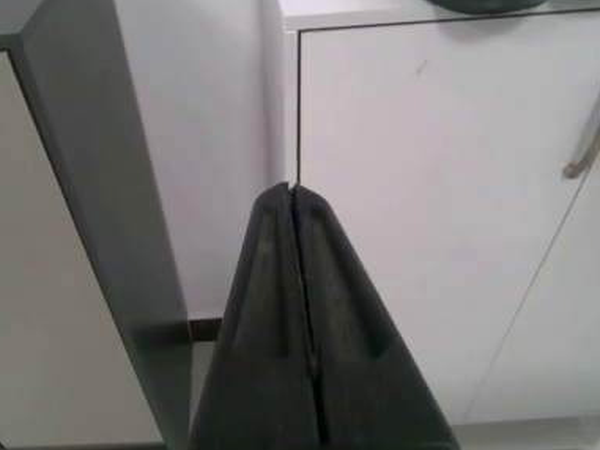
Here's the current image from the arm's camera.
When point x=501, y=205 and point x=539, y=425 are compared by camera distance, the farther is point x=539, y=425.
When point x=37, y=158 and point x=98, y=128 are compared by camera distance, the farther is point x=98, y=128.
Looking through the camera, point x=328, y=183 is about 40 centimetres away.
